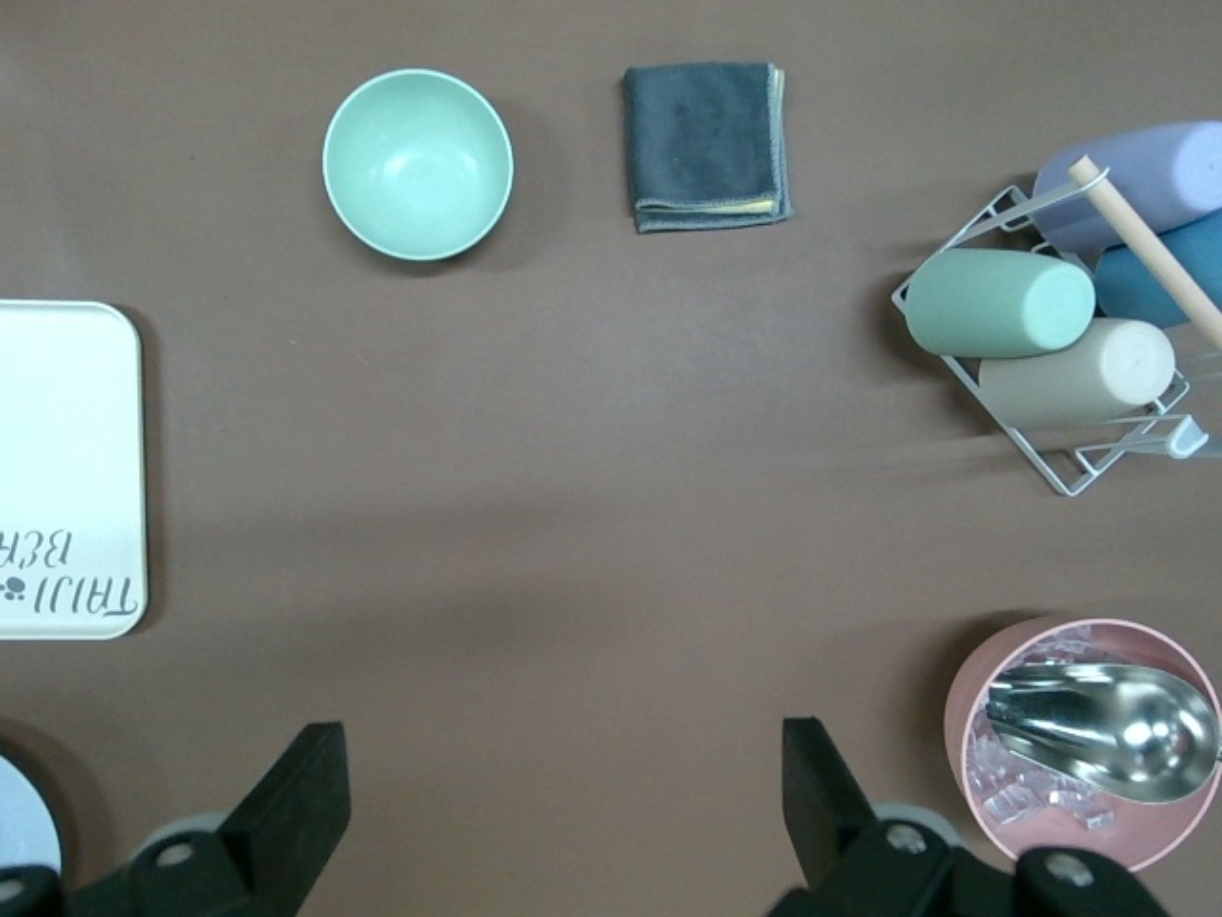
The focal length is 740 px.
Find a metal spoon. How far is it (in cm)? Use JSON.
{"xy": [1131, 730], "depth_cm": 54.8}
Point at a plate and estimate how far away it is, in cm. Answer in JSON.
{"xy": [73, 583], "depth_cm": 58.6}
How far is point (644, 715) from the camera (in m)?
0.614
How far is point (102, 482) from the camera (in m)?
0.582
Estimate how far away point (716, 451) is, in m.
0.601
